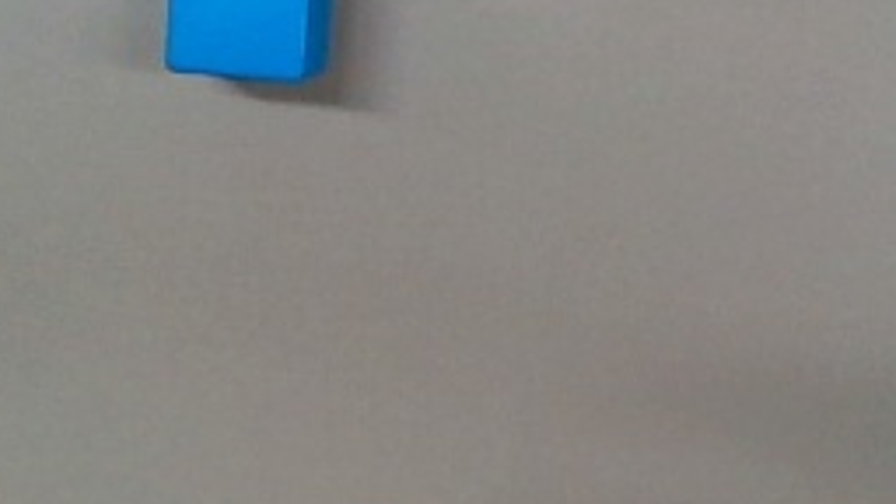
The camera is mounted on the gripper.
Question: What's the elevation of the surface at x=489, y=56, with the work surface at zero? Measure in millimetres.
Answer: Relative to the work surface, the height of the surface at x=489, y=56 is 0 mm.

